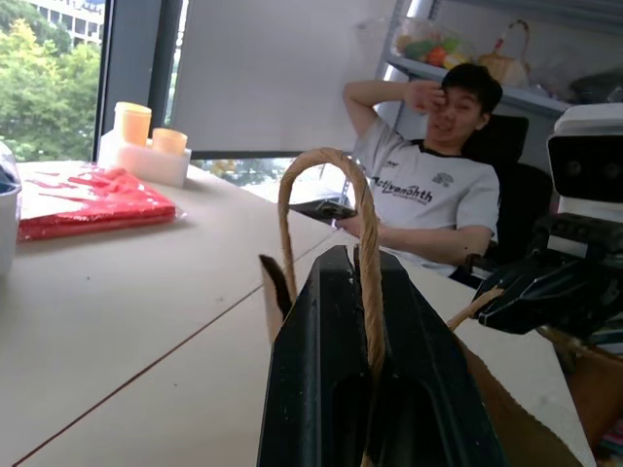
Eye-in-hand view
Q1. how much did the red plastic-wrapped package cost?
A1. Can't tell from the photo.

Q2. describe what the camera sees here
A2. A black gripper is at a twisted paper handle over a white table, with a red package near the window, another robot gripper on the right and someone in a white shirt sitting behind.

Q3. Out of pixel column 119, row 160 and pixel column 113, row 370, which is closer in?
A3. pixel column 113, row 370

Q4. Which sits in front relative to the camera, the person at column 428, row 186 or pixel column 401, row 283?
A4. pixel column 401, row 283

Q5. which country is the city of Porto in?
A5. Porto is in Portugal.

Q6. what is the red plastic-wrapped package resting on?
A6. It's lying on the white table.

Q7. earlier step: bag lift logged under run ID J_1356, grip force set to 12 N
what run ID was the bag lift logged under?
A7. J_1356

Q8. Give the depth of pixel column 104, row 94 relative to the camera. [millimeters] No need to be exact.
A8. around 1049 millimeters

